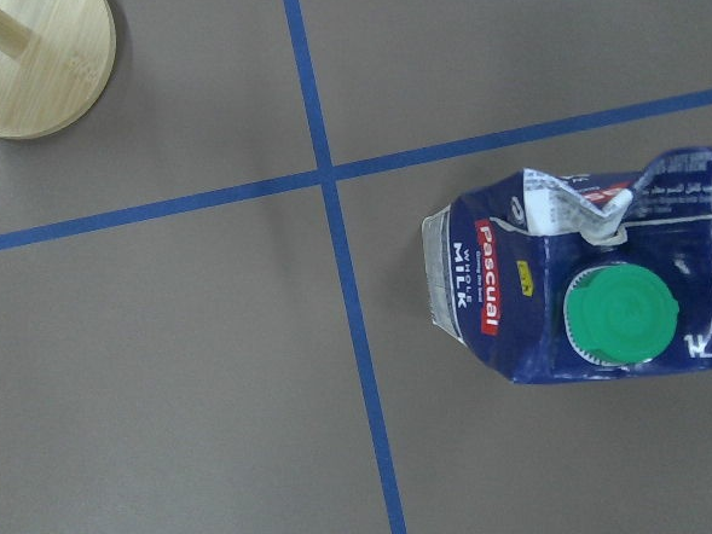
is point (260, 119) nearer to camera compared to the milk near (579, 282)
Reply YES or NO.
NO
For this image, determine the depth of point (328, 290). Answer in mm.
373 millimetres
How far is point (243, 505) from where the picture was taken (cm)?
37.5 centimetres
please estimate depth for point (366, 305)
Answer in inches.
14.7 inches
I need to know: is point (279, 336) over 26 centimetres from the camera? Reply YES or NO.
YES
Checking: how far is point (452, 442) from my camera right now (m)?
0.374 metres
